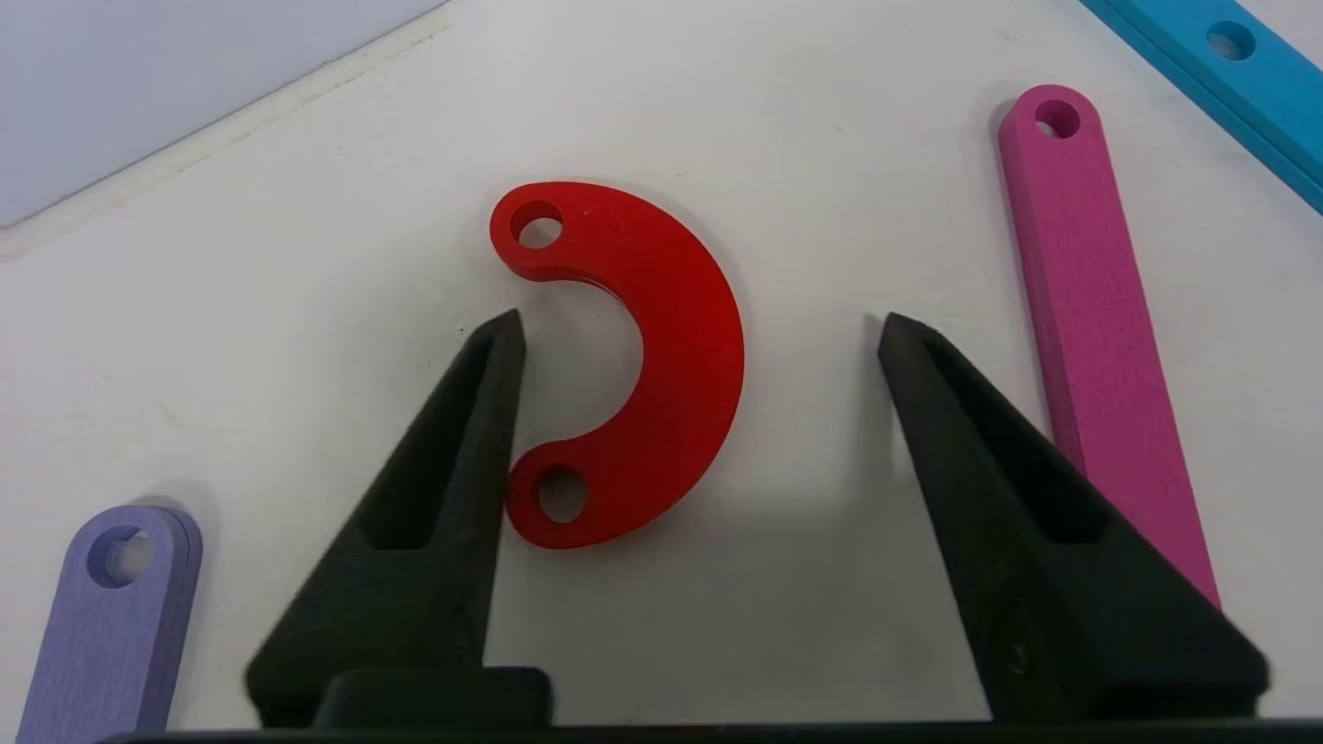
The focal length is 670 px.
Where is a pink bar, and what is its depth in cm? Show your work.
Position in the image: (1109, 404)
Endpoints: (1041, 366), (1153, 338)
Apparent span = √((1153 − 1041)² + (366 − 338)²) = 115 px
Actual span ≈ 2.0 cm
Distance = focal length × actual span ÷ apparent span = 670 × 2.0 ÷ 115 = 11.7 cm
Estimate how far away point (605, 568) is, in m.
0.117
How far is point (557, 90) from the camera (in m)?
0.146
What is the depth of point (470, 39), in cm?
15.0
